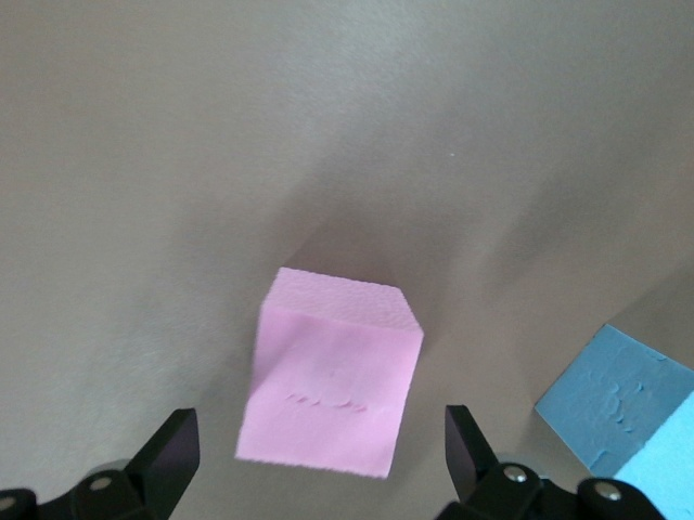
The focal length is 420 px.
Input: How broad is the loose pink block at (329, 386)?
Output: 5.9 cm
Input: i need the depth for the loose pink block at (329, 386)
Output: 15.6 cm
